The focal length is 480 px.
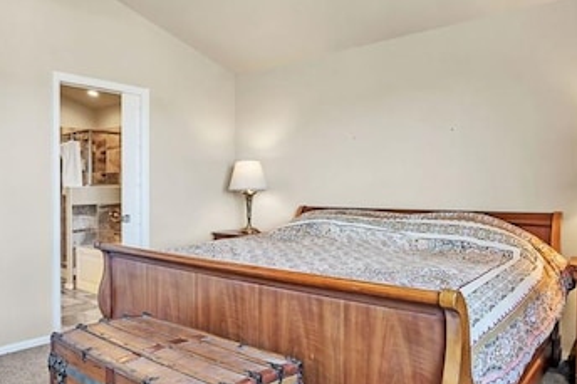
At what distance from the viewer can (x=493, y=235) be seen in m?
3.16

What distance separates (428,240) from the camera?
128 inches

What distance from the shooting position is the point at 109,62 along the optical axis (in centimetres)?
396

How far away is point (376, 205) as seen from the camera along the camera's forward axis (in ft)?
14.0

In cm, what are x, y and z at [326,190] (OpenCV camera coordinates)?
(32, -1, 455)

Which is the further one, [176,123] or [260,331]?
[176,123]

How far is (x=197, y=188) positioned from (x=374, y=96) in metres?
1.88

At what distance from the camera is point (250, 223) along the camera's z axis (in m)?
5.04

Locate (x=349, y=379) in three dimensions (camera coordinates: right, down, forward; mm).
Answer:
(215, 700, 1850)

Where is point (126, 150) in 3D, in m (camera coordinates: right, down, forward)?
(-1.48, -0.38, 4.24)

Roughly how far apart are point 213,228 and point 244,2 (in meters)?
2.24

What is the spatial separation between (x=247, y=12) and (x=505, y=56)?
197 cm

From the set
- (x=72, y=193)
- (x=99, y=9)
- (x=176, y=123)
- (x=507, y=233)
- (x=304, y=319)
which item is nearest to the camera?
(x=304, y=319)

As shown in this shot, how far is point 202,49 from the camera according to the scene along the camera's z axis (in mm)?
4736

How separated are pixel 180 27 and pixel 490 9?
251 centimetres

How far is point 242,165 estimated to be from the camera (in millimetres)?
4798

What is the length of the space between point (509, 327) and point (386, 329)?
65cm

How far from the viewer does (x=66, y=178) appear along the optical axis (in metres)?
5.83

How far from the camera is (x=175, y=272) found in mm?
2417

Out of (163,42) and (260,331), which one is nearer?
(260,331)

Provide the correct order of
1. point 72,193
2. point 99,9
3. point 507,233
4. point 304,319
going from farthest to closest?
point 72,193
point 99,9
point 507,233
point 304,319

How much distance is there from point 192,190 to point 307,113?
1.34 meters
